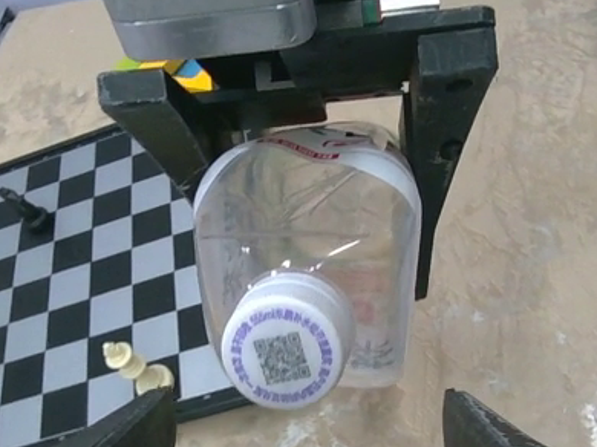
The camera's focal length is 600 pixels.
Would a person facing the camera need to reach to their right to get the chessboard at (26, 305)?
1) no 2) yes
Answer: 2
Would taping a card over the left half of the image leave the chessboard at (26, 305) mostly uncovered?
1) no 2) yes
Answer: 1
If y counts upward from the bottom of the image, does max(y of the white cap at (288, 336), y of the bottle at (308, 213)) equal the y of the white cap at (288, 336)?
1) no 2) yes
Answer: 1
